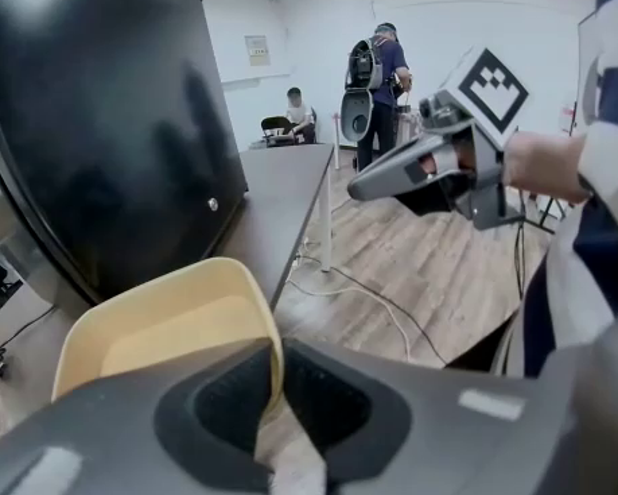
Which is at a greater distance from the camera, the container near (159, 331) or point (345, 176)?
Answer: Point (345, 176).
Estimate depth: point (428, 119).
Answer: 173 mm.
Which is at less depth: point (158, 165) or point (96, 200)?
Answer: Point (96, 200).
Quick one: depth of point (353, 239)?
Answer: 1566 mm.
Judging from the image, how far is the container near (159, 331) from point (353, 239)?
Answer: 1508 mm.
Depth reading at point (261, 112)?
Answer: 3337 mm.
